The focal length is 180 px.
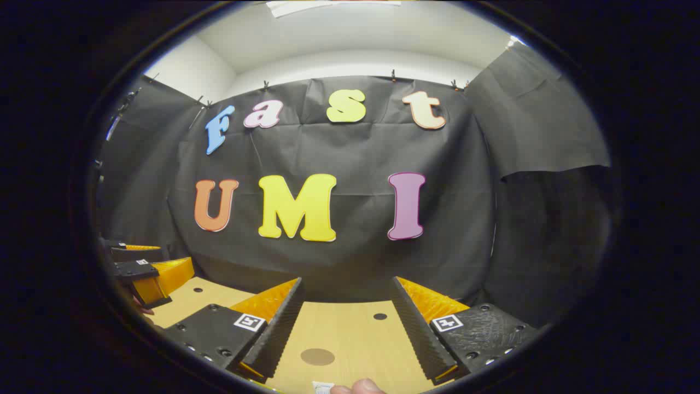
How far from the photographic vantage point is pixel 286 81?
91.6 centimetres

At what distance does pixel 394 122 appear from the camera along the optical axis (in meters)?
0.803

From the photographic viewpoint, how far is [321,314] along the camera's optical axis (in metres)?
0.614

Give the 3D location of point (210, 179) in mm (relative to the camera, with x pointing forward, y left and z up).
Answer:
(760, 794, 142)

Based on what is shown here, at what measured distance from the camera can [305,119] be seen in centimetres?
80.7

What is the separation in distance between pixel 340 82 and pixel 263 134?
22.47 inches

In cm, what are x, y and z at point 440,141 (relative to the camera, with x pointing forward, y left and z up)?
(75.8, -44.9, 34.0)

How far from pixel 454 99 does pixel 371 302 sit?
142.5cm

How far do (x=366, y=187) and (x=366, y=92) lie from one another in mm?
636

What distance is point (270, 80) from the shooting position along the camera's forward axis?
92.7cm

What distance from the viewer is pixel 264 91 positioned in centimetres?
81.8

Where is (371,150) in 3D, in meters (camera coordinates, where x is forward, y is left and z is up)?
(0.790, -0.094, 0.270)

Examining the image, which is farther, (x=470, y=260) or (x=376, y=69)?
(x=376, y=69)

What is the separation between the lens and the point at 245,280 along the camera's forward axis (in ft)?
2.344

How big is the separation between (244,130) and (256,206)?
0.510 metres

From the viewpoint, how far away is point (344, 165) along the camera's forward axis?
2.547ft

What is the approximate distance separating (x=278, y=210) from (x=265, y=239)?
0.175 m

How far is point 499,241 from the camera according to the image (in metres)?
0.633

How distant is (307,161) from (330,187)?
0.179 meters
